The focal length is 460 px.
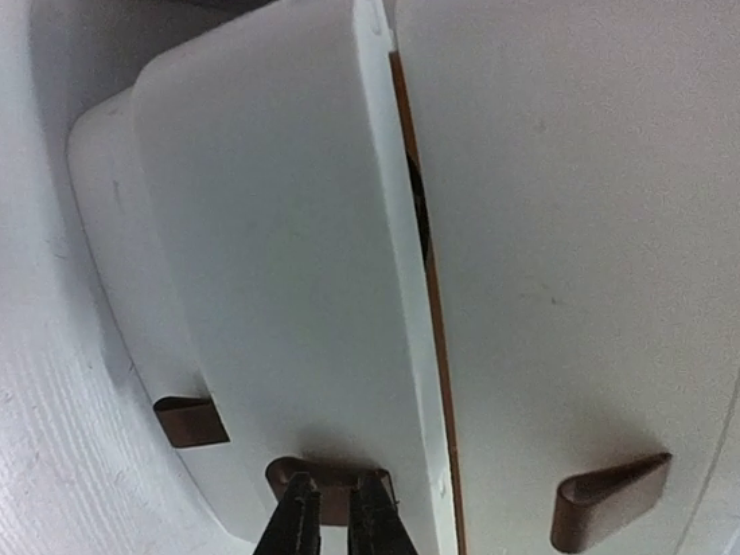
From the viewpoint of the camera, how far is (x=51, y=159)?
153mm

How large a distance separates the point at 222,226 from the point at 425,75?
0.061 meters

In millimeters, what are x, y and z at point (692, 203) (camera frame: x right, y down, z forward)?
(66, -14, 77)

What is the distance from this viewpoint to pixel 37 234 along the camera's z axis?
15.0cm

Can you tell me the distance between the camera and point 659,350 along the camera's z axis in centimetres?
9.0

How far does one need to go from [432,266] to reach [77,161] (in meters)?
0.149

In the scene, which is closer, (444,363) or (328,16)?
(328,16)

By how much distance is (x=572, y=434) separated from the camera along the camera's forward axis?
107 millimetres

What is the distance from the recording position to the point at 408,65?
3.58 inches

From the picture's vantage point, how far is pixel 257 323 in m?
0.119

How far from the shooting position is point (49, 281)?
15.5cm

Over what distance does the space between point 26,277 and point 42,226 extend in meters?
0.022

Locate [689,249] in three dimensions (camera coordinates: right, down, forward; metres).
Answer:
(0.067, -0.005, 0.080)

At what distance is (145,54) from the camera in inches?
7.42

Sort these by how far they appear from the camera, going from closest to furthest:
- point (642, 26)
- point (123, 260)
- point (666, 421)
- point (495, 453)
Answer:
point (642, 26), point (666, 421), point (495, 453), point (123, 260)

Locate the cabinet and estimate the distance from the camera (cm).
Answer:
(568,208), 8.9 cm

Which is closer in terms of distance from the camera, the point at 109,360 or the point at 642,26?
the point at 642,26

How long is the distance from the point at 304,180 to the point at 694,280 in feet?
0.287
